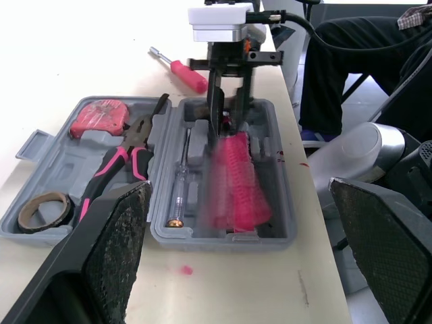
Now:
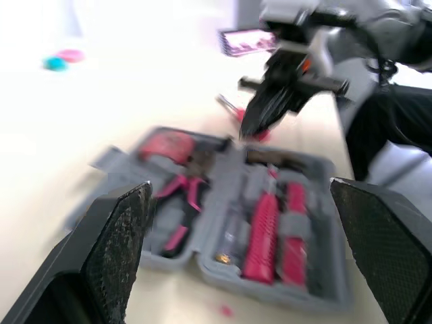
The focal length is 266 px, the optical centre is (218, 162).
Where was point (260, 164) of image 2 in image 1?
[202, 119]
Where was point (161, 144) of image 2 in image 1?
[93, 117]
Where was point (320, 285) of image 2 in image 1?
[269, 225]
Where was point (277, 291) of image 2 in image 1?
[229, 241]
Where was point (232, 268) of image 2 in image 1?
[185, 230]
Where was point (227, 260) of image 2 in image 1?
[179, 223]
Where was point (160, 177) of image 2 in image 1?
[99, 154]
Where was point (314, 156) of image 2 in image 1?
[253, 100]
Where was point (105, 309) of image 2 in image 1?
on the gripper
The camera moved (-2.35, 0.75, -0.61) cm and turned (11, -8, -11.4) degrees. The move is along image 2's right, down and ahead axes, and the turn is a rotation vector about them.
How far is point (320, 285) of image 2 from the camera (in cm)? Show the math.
Match in image 1: (269, 225)
Lens distortion: small
With the camera's turn undone = (269, 225) rotated by (-11, 8, 11.4) degrees = (293, 300)
Shift in x = 293 − 320 = -27 px
Pixels from centre = 293 − 218 = 75 px
Depth = (focal length × move right − pixels from centre × move ahead) / shift = (266 × (-2.35) − 75 × (-0.61)) / (-27) = (-625.1 − (-45.75)) / (-27) = -579.35 / (-27) = 21.5 cm
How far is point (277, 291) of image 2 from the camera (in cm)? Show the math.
Match in image 1: (229, 241)
Lens distortion: small
With the camera's turn undone = (229, 241) rotated by (-11, 8, 11.4) degrees = (246, 306)
Shift in x = 246 − 277 = -31 px
Pixels from centre = 246 − 218 = 28 px
Depth = (focal length × move right − pixels from centre × move ahead) / shift = (266 × (-2.35) − 28 × (-0.61)) / (-31) = (-625.1 − (-17.08)) / (-31) = -608.02 / (-31) = 19.6 cm
